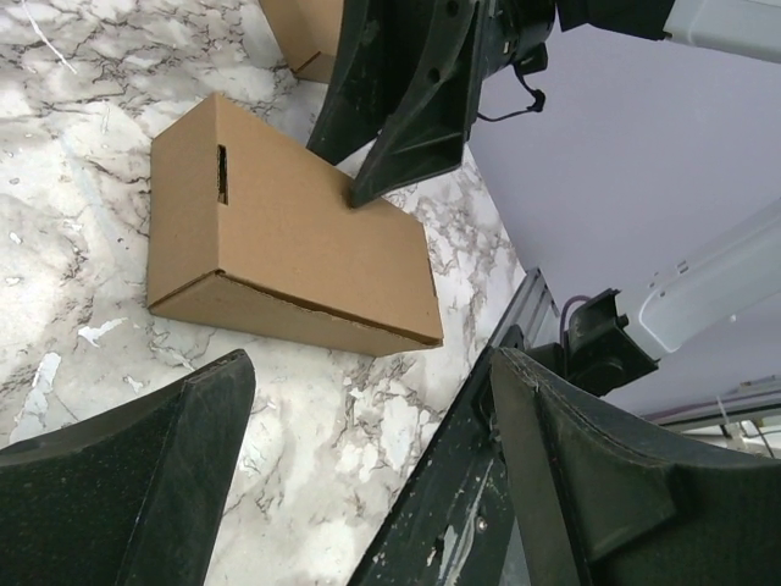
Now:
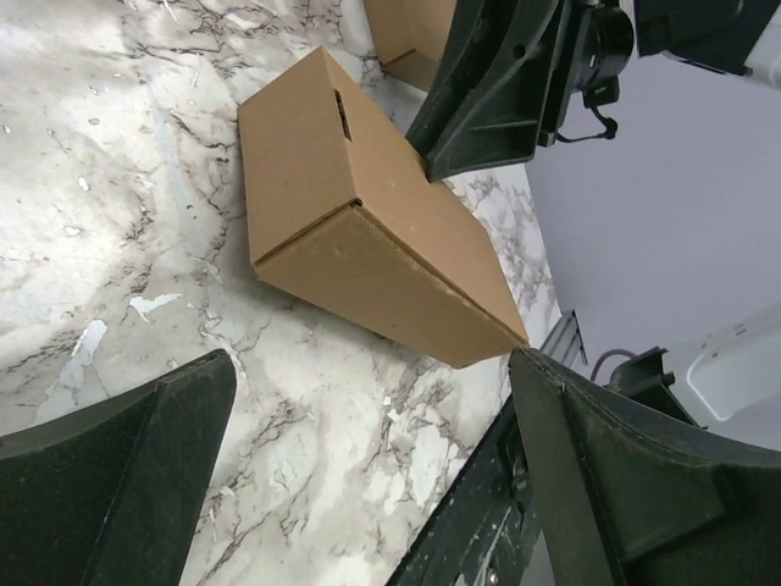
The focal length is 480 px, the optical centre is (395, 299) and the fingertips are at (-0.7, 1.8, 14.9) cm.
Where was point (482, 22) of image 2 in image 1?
[370, 25]
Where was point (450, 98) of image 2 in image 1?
[345, 107]
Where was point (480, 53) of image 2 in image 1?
[371, 54]
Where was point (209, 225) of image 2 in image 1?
[142, 252]
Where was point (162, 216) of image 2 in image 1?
[95, 253]
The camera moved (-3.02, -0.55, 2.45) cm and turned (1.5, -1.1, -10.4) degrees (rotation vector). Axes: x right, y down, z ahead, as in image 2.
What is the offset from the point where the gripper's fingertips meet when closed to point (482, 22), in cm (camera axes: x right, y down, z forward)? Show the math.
Match in image 1: (370, 25)
Lens distortion: small
Without the rotation = (370, 25) rotated by (-1.5, 1.1, 10.4) degrees = (427, 42)
Disparity in x = 427 − 482 = -55 px
Pixels from centre = 427 − 395 = 32 px
Depth = (focal length × move right − pixels from centre × move ahead) / disparity = (480 × (-3.02) − 32 × 2.45) / (-55) = (-1449.6 − 78.4) / (-55) = -1528 / (-55) = 27.8 cm
Right of the camera ≈ 5.1 cm
Down from the camera ≈ -16.2 cm
From the fingertips = (right, down, depth) − fingertips = (5.1, -16.2, 27.8) − (-0.7, 1.8, 14.9) = (5.8, -18.0, 12.9) cm
Between the fingers? no
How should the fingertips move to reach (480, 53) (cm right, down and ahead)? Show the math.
Match in image 1: (371, 54)
Lens distortion: small
Without the rotation = (371, 54) rotated by (-1.5, 1.1, 10.4) degrees = (423, 70)
Disparity in x = 423 − 480 = -57 px
Pixels from centre = 423 − 395 = 28 px
Depth = (focal length × move right − pixels from centre × move ahead) / disparity = (480 × (-3.02) − 28 × 2.45) / (-57) = (-1449.6 − 68.6) / (-57) = -1518.2 / (-57) = 26.6 cm
Right of the camera = (x − centre x) × depth / focal length = (480 − 395) × 26.6 / 480 = 4.7 cm
Down from the camera = (y − centre y) × depth / focal length = (53 − 299) × 26.6 / 480 = -13.6 cm
From the fingertips = (right, down, depth) − fingertips = (4.7, -13.6, 26.6) − (-0.7, 1.8, 14.9) = (5.4, -15.4, 11.7) cm
Between the fingers? no
